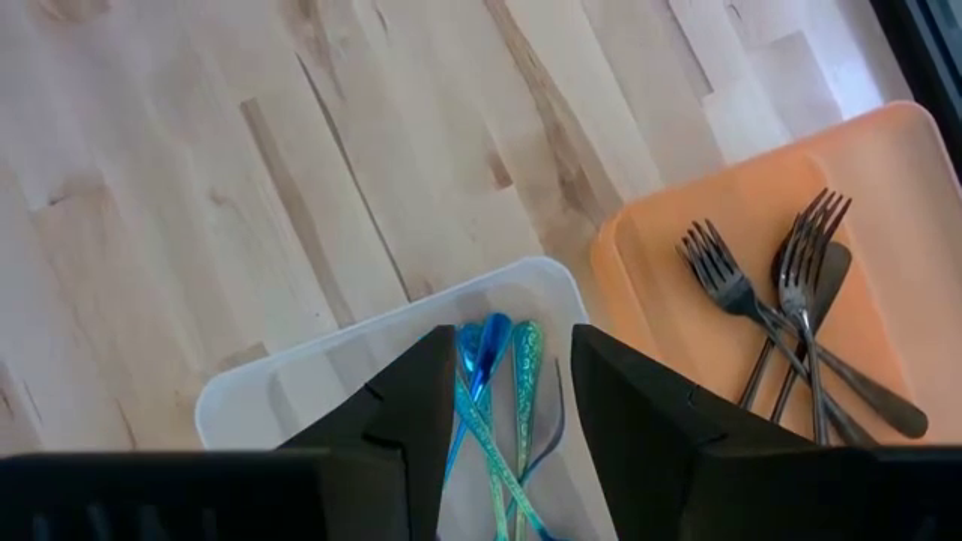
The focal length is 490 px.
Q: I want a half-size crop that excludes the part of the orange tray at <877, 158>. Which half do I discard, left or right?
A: Right.
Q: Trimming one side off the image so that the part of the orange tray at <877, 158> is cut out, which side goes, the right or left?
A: Right.
